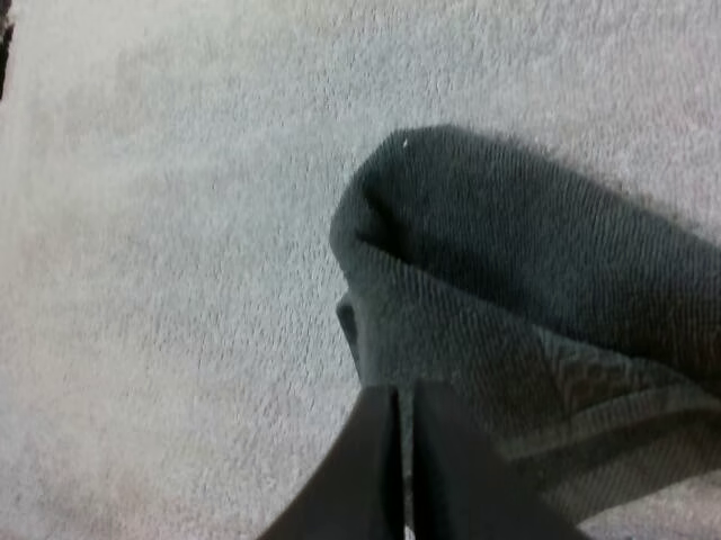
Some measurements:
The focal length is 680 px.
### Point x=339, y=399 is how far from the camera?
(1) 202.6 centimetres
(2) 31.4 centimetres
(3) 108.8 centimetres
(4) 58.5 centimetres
(2) 31.4 centimetres

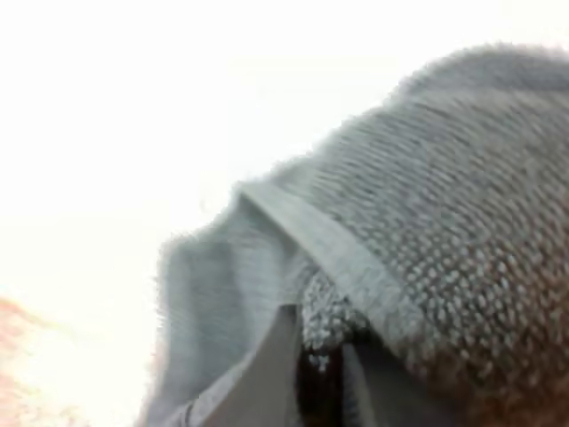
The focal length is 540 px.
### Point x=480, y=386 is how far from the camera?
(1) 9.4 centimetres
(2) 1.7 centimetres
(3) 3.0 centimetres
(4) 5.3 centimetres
(1) 9.4 centimetres

